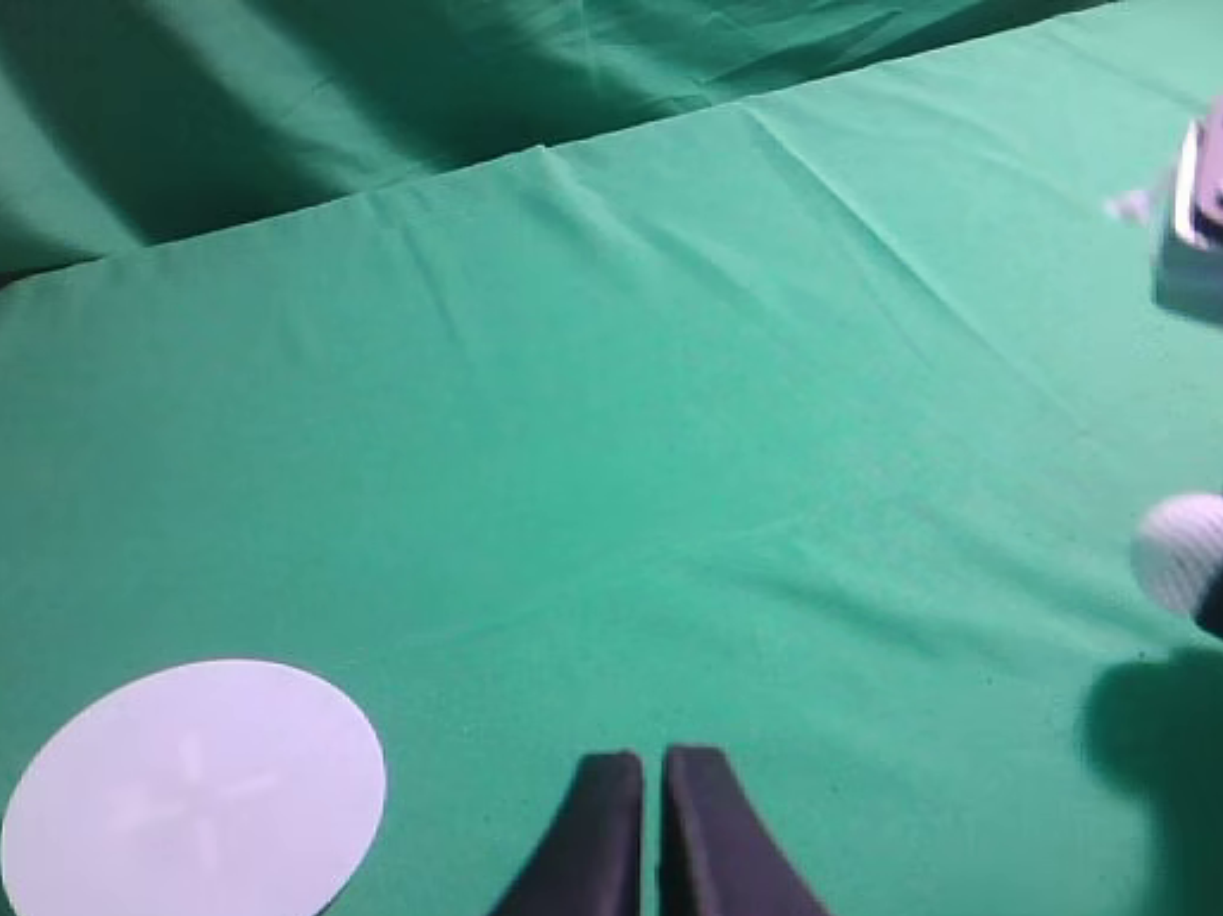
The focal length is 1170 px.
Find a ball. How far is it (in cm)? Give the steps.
Pixel: (1193, 534)
Edges: (1146, 595), (1219, 495)
Apparent size = √((1219 - 1146)² + (595 - 495)²) = 124 px
Real size ≈ 3.9 cm
Distance = focal length · real size / apparent size = 1170 · 3.9 / 124 = 36.8 cm
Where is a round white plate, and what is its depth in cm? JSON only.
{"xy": [198, 810], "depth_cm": 38.2}
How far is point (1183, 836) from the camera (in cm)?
35.3
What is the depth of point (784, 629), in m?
0.425
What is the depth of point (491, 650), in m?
0.431
